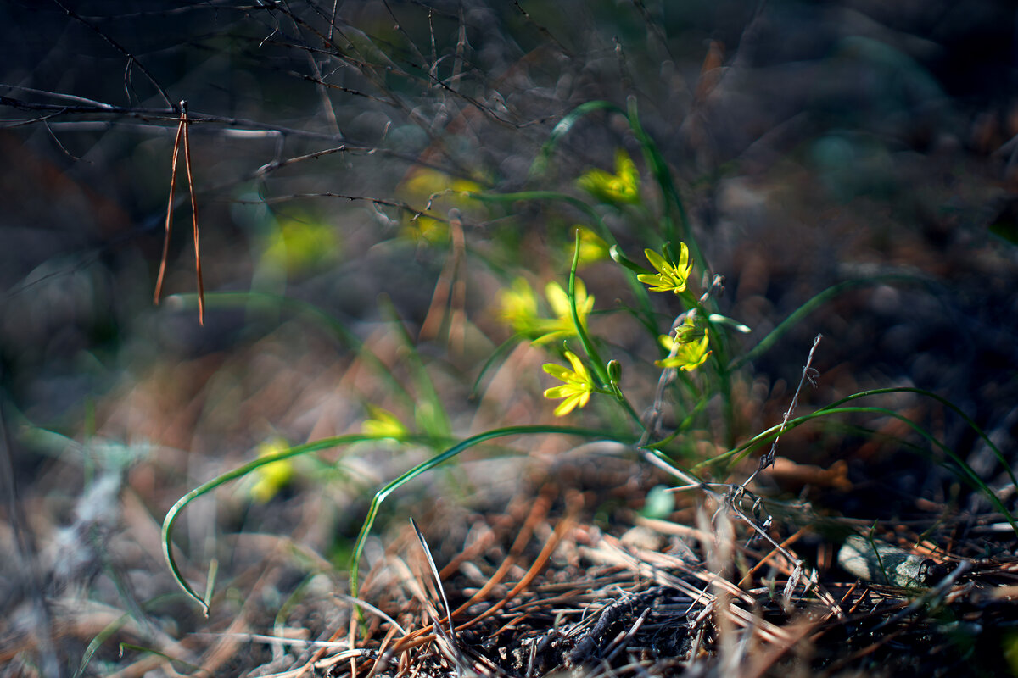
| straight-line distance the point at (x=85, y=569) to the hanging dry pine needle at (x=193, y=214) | 135 mm |
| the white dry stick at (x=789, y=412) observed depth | 151 mm |
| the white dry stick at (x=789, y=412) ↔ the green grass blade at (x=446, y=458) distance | 86 mm |
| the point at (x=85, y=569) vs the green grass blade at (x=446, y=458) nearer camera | the green grass blade at (x=446, y=458) |
